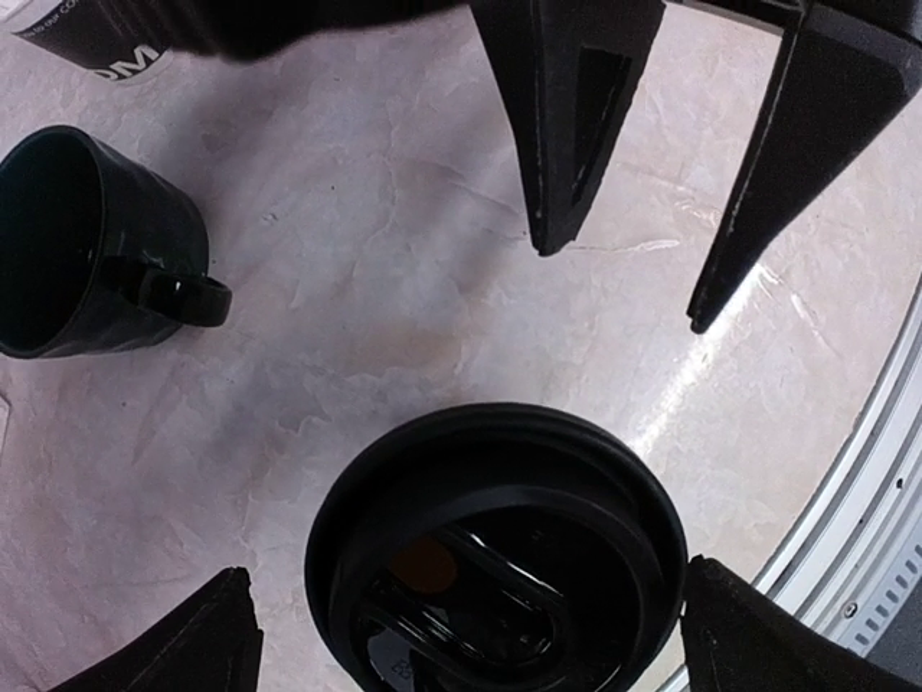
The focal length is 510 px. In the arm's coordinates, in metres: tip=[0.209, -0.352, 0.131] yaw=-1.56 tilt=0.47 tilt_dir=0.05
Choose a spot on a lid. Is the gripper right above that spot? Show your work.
Lid: at (497, 555)
Spot straight below the gripper: (468, 591)
Offset right in the picture ≈ 0.006 m
Offset up in the picture ≈ 0.009 m
Picture right, in the arm's axes = (cos(yaw), sin(yaw)) = (cos(-1.56), sin(-1.56)) = (0.011, -1.000)
Picture up, in the arm's axes = (-sin(yaw), cos(yaw)) = (1.000, 0.011)
Move = offset right * picture right + offset up * picture up = 0.006 * (0.011, -1.000) + 0.009 * (1.000, 0.011) = (0.009, -0.006) m
Goal = tip + move = (0.209, -0.352) + (0.009, -0.006) = (0.218, -0.358) m
Length of the move = sqrt(0.009^2 + (-0.006)^2) = 0.011 m
Lined up (within 0.02 m)? 0.011 < 0.02, so yes
